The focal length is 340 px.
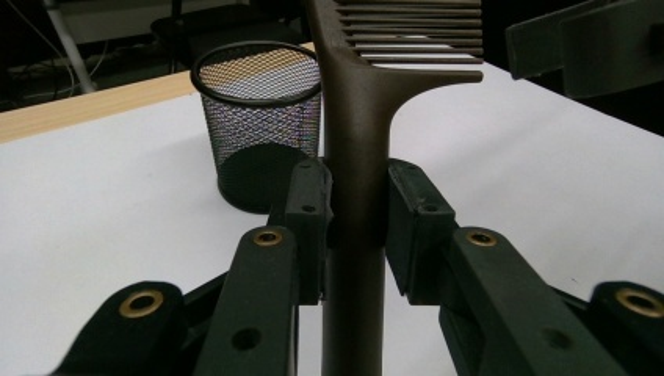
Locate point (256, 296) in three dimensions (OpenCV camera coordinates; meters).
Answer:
(-0.011, 0.016, 0.051)

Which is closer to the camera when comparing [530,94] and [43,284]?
[43,284]

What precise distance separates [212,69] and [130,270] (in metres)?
0.145

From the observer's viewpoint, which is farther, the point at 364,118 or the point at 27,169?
the point at 27,169

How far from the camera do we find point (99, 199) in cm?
26.1

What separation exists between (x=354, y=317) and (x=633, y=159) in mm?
410

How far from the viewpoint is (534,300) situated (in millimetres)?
49

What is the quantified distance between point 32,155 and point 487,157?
415 mm

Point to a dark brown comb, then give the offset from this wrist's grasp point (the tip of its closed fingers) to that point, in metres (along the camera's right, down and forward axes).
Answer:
(356,149), offset (-0.004, -0.012, -0.026)

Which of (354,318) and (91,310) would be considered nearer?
(354,318)

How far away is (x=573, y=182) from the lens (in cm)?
31.7

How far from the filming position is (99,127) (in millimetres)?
326

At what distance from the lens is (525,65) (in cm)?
15.2

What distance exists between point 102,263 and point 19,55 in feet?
6.175

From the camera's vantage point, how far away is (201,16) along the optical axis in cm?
112.9

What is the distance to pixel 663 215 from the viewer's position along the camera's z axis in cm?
29.5

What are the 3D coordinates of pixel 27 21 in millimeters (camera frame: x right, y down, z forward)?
(-1203, -660, 1337)

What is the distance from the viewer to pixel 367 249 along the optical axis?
9.0 centimetres
